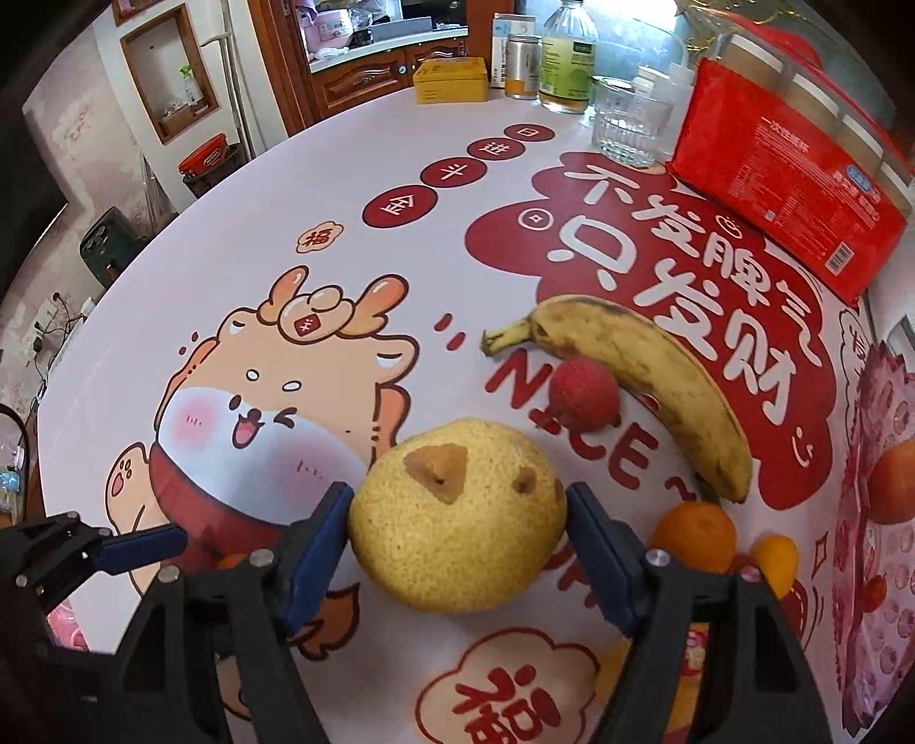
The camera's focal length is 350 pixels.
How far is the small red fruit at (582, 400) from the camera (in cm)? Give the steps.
Actual span ≈ 3.3 cm
Edge pixels: (581, 356), (584, 432)
Span in the image = √((584 - 581)² + (432 - 356)²) = 76 px
Depth = focal length · actual span / span in the image = 350 · 3.3 / 76 = 15.2 cm
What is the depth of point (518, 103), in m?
0.36
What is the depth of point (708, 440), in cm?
12.9
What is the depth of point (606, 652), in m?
0.12
